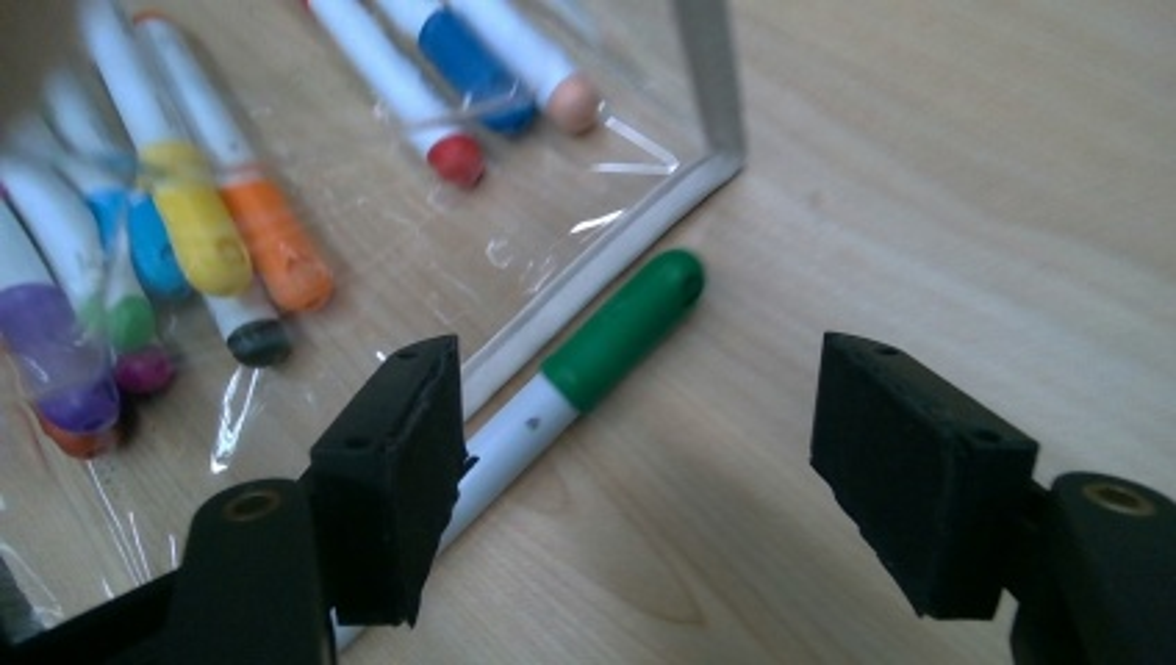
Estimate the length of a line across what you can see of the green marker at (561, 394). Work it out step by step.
Real size ≈ 1.4 cm
Endpoints: (540, 373), (581, 414)
Apparent size = √((581 − 540)² + (414 − 373)²) = 58 px
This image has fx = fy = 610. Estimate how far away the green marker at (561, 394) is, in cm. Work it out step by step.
Distance = focal length × real size / apparent size = 610 × 1.4 / 58 = 14.7 cm
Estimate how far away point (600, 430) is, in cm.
15.1
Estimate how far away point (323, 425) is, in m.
0.17
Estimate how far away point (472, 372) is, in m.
0.15
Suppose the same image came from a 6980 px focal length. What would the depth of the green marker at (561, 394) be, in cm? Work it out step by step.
Distance = focal length × real size / apparent size = 6980 × 1.4 / 58 = 168.5 cm
